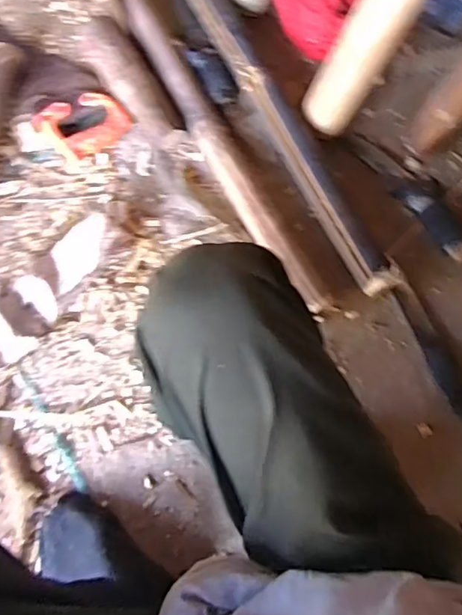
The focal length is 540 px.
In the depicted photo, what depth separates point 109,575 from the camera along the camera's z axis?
0.704 metres

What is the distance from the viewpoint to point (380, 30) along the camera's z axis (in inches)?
24.71

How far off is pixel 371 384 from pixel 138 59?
60.9 centimetres

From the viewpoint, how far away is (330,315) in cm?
77.4

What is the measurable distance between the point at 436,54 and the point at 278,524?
2.506 feet

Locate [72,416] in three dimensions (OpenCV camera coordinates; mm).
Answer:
(-217, 147, 793)

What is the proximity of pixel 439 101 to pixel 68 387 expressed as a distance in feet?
2.166

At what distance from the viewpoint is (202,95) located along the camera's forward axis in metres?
0.819

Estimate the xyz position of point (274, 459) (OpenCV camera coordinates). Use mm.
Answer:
(31, 103, 385)

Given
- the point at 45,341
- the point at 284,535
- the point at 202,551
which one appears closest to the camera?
the point at 284,535

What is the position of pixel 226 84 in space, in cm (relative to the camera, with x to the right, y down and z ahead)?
(-0.7, -35.4, 82.5)

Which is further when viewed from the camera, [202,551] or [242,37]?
[242,37]

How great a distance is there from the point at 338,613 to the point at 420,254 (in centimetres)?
54.3

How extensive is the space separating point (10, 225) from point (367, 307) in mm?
552

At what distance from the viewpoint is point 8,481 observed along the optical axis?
30.82 inches

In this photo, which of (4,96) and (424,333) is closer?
(424,333)

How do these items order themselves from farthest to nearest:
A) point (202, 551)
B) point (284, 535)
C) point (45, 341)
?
point (45, 341) → point (202, 551) → point (284, 535)

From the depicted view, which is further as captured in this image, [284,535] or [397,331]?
[397,331]

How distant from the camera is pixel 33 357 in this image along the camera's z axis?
2.673 feet

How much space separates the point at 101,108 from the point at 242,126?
8.91 inches

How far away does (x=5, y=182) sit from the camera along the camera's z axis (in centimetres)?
87.3

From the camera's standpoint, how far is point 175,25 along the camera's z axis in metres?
0.855

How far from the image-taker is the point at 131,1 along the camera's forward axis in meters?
0.845
